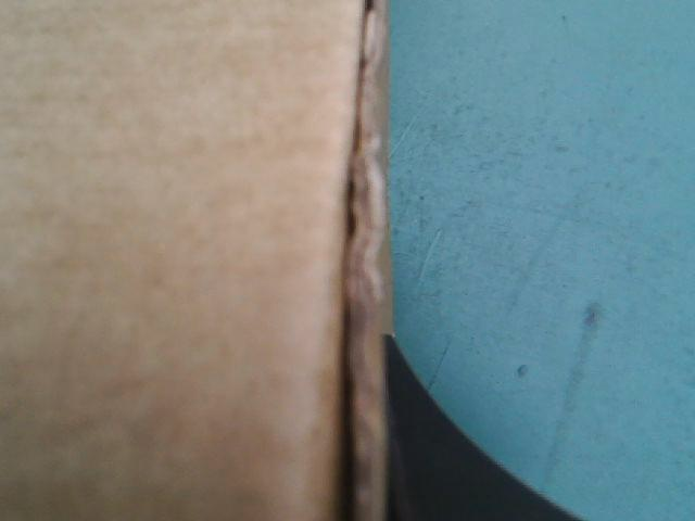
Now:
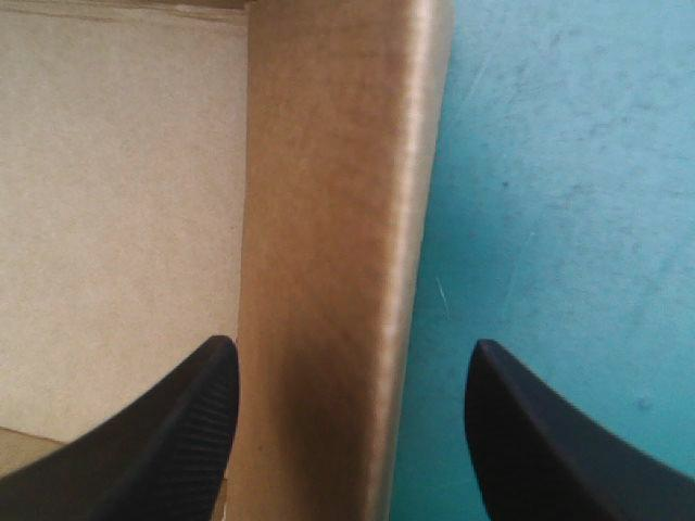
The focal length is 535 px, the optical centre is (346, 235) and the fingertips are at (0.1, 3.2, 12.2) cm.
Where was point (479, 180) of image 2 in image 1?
[404, 194]
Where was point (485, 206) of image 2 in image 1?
[408, 212]
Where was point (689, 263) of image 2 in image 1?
[548, 260]
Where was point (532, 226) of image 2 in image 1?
[439, 227]
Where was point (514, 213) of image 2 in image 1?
[427, 218]
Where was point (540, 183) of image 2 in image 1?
[445, 199]
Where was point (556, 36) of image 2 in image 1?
[458, 109]
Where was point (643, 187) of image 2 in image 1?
[514, 205]
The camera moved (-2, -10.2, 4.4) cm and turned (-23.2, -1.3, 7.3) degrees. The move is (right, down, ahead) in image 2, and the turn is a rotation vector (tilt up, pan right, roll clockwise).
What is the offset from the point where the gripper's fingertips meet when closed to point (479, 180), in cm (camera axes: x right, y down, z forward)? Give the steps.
Same point in image 1: (404, 194)
Lens distortion: small
Corrected for the turn = (404, 194) rotated by (23.2, 1.3, -7.3) degrees = (403, -54)
Shift in y = -54 - 180 = -234 px
Pixels from centre = -54 - 235 = -289 px
Depth = (focal length * move down - pixels from centre * move ahead) / shift = (535 * (-10.2) - (-289) * 4.4) / (-234) = (-5457 - (-1271.6)) / (-234) = -4185.4 / (-234) = 17.9 cm
Right of the camera = (x - centre x) * depth / focal length = (479 - 346) * 17.9 / 535 = 4.4 cm
Down from the camera = (y - centre y) * depth / focal length = (180 - 235) * 17.9 / 535 = -1.8 cm
Offset = (right, down, depth) - fingertips = (4.4, -1.8, 17.9) - (0.1, 3.2, 12.2) = (4.3, -5.0, 5.7) cm
Would closing now pinch that exact spot? no
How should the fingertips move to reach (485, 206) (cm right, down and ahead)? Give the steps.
Same point in image 1: (408, 212)
Lens distortion: small
Corrected for the turn = (408, 212) rotated by (23.2, 1.3, -7.3) degrees = (409, -32)
Shift in y = -32 - 206 = -238 px
Pixels from centre = -32 - 235 = -267 px
Depth = (focal length * move down - pixels from centre * move ahead) / shift = (535 * (-10.2) - (-267) * 4.4) / (-238) = (-5457 - (-1174.8)) / (-238) = -4282.2 / (-238) = 18.0 cm
Right of the camera = (x - centre x) * depth / focal length = (485 - 346) * 18.0 / 535 = 4.7 cm
Down from the camera = (y - centre y) * depth / focal length = (206 - 235) * 18.0 / 535 = -1.0 cm
Offset = (right, down, depth) - fingertips = (4.7, -1.0, 18.0) - (0.1, 3.2, 12.2) = (4.6, -4.2, 5.8) cm
Would closing now pinch that exact spot? no
